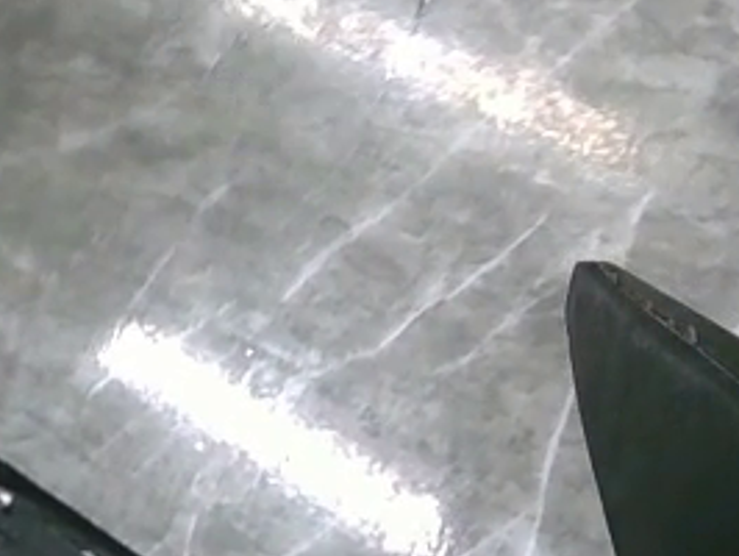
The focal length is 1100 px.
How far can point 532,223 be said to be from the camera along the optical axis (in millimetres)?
286

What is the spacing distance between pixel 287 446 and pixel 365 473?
2.3cm

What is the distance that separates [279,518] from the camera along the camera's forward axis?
29.7 centimetres

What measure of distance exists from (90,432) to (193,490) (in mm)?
36

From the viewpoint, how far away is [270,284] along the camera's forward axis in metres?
0.305

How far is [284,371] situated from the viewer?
301 mm

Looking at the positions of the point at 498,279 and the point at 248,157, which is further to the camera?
the point at 248,157

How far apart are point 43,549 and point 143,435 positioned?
1.73 inches

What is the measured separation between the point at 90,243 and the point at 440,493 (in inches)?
4.93

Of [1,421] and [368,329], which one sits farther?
[1,421]

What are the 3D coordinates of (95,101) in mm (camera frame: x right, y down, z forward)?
(-84, -54, 326)

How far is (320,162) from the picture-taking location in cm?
30.4

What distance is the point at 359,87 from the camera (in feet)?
0.994

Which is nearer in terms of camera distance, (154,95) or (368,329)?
(368,329)

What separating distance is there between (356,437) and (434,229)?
0.192 ft

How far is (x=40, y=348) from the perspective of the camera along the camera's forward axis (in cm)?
32.3

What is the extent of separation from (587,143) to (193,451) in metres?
0.136

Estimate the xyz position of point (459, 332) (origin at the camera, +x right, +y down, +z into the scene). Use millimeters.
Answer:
(23, 14, 289)

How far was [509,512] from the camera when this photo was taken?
0.281 metres

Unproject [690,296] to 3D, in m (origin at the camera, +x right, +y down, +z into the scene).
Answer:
(0.078, 0.004, 0.274)

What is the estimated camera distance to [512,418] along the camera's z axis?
28.3 cm
